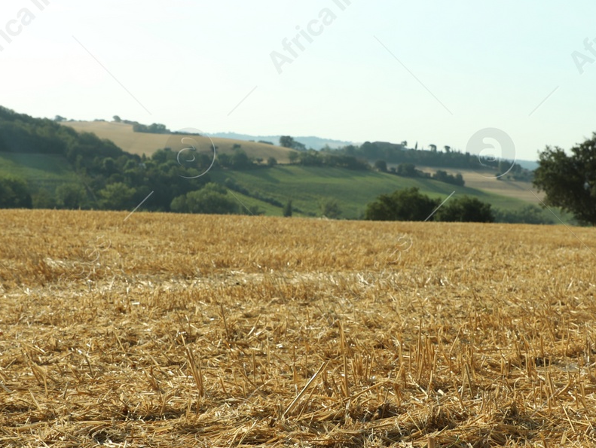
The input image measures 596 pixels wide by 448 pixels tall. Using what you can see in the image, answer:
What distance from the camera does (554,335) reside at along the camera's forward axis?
6235 millimetres

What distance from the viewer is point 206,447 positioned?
361 centimetres

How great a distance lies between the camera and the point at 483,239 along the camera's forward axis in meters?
20.4

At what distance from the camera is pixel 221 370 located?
5.11 metres

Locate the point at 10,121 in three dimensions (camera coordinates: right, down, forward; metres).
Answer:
(-27.57, -9.60, 72.02)

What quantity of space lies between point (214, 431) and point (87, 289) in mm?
6017

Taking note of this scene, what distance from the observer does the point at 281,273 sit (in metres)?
11.4

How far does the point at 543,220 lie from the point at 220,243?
5554 centimetres

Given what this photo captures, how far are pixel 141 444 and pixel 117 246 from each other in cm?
1201

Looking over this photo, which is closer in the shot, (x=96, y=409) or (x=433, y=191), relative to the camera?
(x=96, y=409)

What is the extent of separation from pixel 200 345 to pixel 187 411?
5.91ft

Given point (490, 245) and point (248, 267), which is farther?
point (490, 245)

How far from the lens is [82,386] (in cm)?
471

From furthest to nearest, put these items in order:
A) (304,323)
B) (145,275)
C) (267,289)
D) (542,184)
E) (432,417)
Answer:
(542,184) > (145,275) > (267,289) > (304,323) > (432,417)

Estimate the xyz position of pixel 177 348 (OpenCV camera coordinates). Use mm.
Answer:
(-975, 1023, 5764)

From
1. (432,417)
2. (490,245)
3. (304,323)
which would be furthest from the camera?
(490,245)

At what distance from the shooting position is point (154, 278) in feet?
35.7

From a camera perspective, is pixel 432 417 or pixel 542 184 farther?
pixel 542 184

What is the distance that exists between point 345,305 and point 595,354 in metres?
3.13

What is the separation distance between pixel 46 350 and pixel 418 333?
126 inches

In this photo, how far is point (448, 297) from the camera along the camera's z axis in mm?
8721

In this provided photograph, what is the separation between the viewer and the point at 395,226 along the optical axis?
27.2m

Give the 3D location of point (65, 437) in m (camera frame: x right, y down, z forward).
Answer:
(-1.24, 1.14, 3.78)
